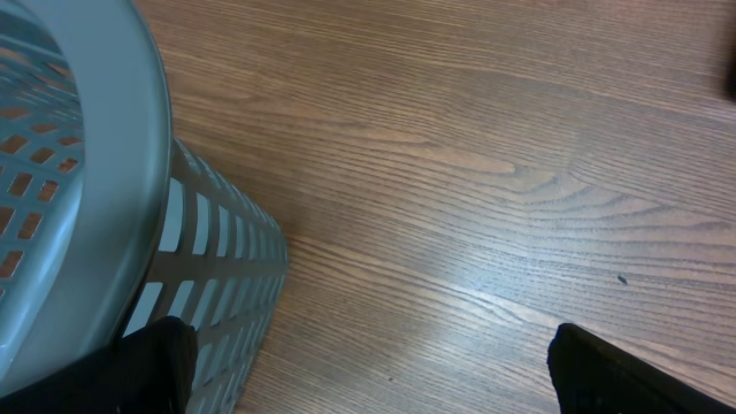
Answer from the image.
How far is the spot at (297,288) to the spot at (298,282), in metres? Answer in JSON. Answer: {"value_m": 0.005}
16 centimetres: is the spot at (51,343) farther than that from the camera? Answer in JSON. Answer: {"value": false}
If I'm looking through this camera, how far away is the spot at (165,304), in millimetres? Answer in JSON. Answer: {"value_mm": 127}
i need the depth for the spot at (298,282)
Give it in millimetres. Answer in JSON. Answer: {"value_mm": 353}
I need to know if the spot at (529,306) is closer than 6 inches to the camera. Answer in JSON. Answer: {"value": false}
